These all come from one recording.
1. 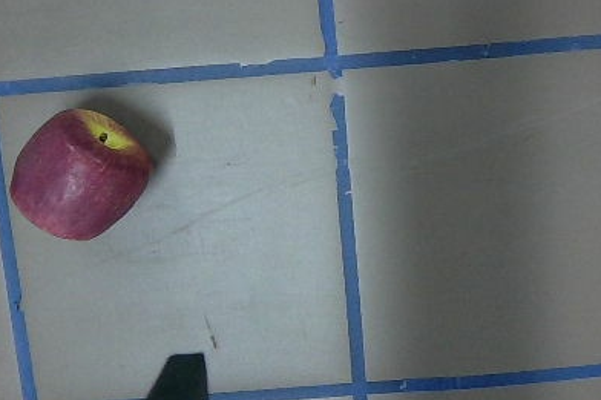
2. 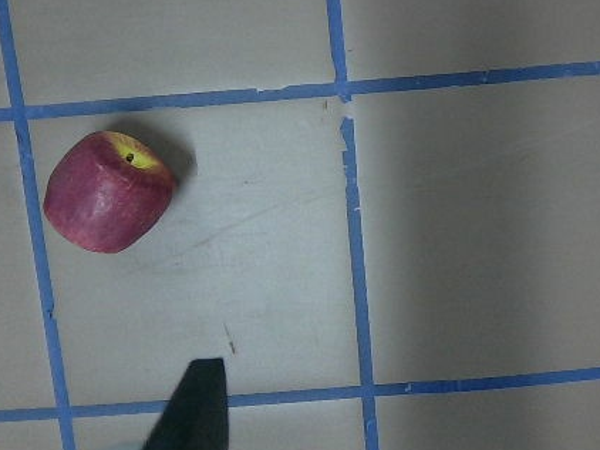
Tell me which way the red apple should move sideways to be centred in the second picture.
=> right
